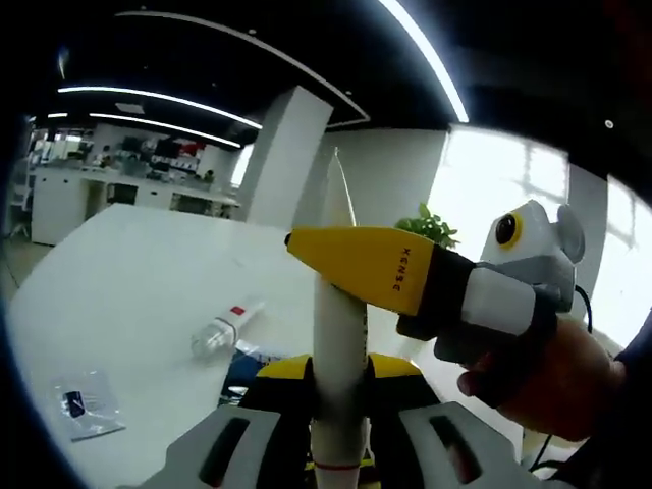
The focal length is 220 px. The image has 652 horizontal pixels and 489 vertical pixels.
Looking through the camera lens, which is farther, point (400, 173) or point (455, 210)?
point (400, 173)

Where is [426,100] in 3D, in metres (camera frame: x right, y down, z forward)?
(1.164, -2.025, 2.064)

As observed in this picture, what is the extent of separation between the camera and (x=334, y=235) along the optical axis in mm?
72

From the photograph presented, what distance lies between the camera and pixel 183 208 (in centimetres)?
218.3

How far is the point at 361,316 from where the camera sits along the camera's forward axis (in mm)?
90

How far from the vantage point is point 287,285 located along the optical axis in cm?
41.8

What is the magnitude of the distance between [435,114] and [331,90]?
57.45 inches

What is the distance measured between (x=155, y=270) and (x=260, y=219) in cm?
252.1

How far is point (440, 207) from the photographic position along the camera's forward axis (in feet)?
7.53

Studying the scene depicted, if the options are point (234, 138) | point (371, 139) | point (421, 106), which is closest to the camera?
point (421, 106)

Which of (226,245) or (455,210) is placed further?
(455,210)

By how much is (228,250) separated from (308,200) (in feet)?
10.31

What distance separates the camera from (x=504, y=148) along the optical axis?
1.75m

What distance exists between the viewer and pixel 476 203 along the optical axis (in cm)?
202.6

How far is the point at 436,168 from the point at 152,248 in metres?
2.76

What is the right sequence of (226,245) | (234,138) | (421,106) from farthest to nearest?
(234,138)
(421,106)
(226,245)

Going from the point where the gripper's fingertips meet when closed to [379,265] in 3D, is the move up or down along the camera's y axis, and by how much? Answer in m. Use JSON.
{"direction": "up", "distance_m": 0.048}

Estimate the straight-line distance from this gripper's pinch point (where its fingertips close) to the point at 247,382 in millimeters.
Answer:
101

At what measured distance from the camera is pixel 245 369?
169mm

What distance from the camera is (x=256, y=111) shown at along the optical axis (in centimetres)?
330.8

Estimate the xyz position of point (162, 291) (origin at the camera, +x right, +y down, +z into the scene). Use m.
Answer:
(-0.238, 0.047, 0.224)

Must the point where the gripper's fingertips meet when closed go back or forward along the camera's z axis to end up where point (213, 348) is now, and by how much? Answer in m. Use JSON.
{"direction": "forward", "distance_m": 0.039}

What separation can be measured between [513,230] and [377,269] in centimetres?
11.6

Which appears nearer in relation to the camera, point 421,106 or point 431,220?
point 431,220

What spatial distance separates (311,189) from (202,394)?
3600mm

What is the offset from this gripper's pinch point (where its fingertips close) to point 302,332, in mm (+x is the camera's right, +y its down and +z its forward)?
(-43, 50, 150)

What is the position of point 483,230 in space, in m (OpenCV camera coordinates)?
(1.626, -0.295, 1.977)
